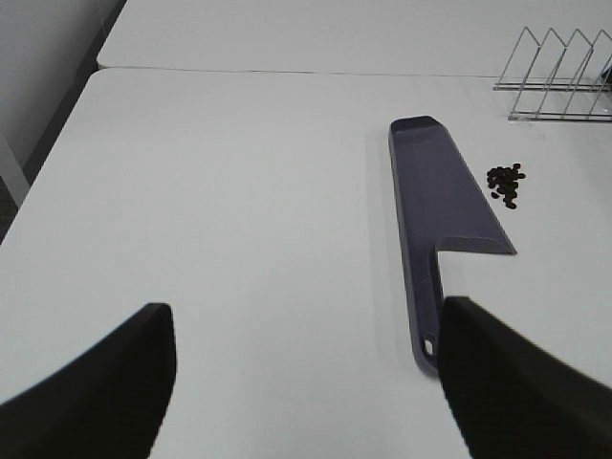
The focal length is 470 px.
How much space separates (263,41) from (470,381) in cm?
69.6

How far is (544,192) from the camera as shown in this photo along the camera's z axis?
523 millimetres

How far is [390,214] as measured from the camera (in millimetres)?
492

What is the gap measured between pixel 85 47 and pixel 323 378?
672mm

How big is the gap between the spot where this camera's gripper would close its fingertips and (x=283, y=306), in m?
0.30

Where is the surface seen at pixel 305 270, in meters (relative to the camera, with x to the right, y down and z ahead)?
(0.001, 0.057, 0.440)

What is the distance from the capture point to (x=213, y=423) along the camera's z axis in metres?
0.34

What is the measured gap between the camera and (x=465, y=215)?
1.606 feet

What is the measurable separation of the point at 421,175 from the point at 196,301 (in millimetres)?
279

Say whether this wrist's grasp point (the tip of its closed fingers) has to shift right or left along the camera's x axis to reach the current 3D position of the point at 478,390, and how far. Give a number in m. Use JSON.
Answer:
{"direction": "right", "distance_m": 0.036}

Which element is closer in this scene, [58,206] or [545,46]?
[58,206]

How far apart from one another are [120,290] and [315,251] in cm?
17.9

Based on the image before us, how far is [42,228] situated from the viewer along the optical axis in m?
0.46

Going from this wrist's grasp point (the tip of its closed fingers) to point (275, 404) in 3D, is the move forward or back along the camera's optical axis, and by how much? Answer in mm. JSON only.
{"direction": "forward", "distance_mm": 234}

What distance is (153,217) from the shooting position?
475 millimetres

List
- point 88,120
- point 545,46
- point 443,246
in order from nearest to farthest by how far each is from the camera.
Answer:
point 443,246, point 88,120, point 545,46

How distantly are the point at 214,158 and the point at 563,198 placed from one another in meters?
0.39

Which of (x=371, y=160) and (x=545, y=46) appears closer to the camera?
(x=371, y=160)

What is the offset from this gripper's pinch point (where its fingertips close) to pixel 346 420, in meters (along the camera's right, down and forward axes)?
(0.031, 0.123, 0.228)

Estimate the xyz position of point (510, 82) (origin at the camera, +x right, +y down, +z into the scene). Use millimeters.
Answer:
(291, -178, 673)

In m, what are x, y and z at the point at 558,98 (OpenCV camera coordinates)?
(0.348, -0.152, 0.652)

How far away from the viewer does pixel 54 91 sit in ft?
2.23

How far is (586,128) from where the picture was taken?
607 mm

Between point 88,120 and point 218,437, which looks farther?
point 88,120

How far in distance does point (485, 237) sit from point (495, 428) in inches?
15.91

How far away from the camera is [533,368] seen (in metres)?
0.08

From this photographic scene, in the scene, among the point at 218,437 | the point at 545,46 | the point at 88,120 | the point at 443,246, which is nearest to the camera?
the point at 218,437
